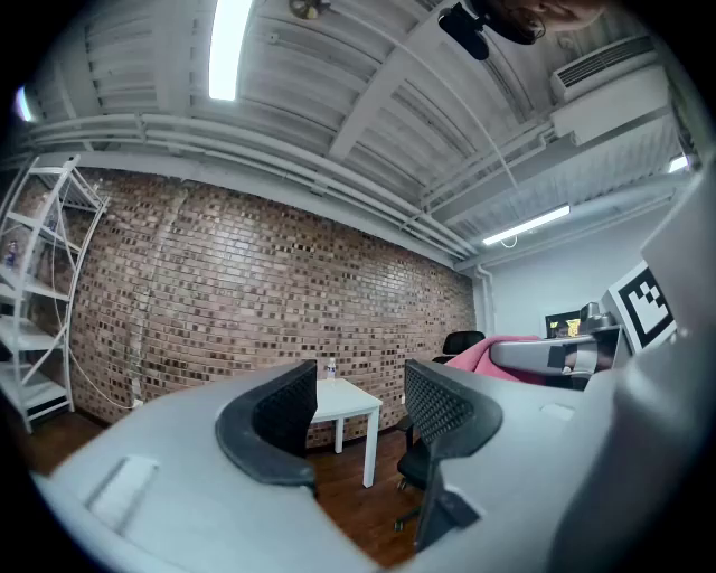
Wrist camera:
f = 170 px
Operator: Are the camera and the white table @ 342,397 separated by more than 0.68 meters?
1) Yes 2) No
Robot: 1)
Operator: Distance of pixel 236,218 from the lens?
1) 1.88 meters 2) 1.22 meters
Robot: 2)
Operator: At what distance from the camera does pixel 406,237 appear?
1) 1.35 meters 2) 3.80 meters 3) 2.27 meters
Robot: 3)
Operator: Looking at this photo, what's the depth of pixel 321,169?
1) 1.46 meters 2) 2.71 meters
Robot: 1)
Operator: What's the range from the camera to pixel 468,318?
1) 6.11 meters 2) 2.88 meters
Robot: 2)
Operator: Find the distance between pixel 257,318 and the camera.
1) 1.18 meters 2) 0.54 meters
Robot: 1)
